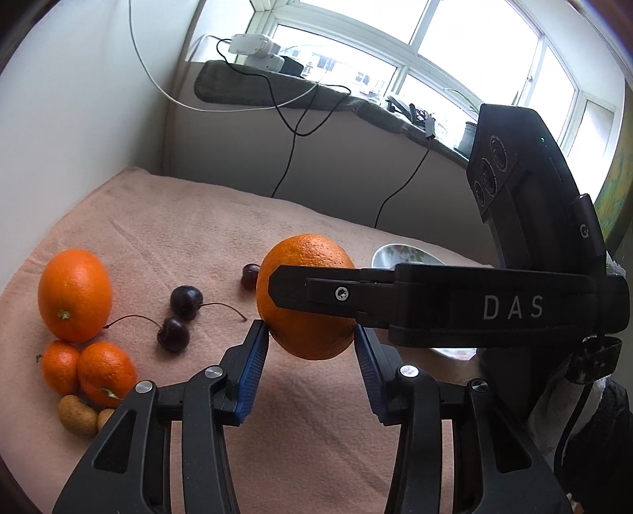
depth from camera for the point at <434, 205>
53.5 cm
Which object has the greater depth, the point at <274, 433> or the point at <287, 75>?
The point at <287, 75>
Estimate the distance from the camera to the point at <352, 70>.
93.0 cm
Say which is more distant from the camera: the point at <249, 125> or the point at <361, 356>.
The point at <249, 125>
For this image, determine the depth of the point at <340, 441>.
13.5 cm
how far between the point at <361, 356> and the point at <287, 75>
46.6 cm
